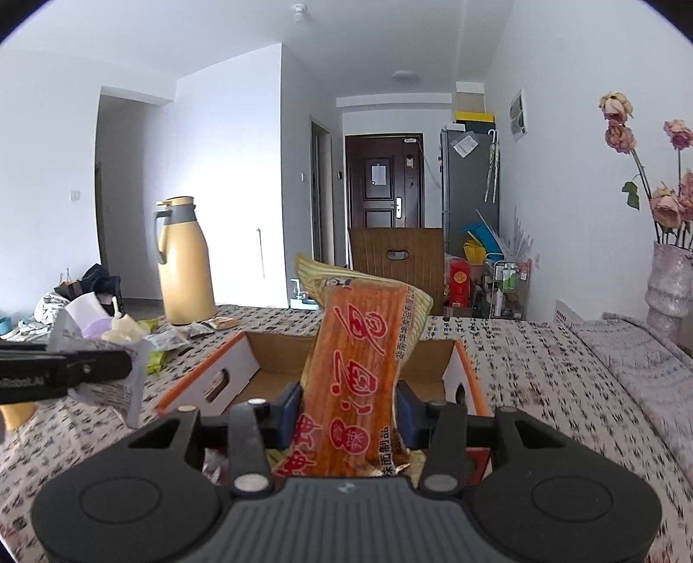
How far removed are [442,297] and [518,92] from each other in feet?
5.91

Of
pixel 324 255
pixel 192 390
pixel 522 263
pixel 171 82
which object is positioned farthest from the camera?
pixel 324 255

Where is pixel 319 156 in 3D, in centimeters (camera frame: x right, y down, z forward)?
(-37.5, -206.5, 389.4)

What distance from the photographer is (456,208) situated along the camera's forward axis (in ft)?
9.50

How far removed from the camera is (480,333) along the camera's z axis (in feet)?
2.12

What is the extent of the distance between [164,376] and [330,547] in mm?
550

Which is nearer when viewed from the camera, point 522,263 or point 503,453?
point 503,453

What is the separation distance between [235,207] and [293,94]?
132.9cm

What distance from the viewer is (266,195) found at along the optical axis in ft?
9.15

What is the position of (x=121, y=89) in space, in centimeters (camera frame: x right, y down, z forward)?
(-219.3, -216.8, 195.0)

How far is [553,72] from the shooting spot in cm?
105.5

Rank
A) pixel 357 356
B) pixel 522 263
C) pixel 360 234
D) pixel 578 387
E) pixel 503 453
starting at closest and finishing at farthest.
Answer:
pixel 503 453
pixel 357 356
pixel 578 387
pixel 360 234
pixel 522 263

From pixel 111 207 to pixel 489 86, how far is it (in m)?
4.78

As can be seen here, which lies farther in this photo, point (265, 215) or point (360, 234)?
point (265, 215)

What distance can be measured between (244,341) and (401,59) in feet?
12.00

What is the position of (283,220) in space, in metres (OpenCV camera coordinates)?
(-0.600, -0.861, 2.867)

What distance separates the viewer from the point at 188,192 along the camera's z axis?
2.95 meters

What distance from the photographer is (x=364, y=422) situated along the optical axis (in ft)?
0.41

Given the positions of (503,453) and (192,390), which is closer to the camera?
(503,453)

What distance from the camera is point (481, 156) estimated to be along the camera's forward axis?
104.26 inches

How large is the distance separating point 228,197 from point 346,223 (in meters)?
2.29

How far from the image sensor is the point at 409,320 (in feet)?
0.54

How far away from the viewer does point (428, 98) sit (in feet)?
12.22
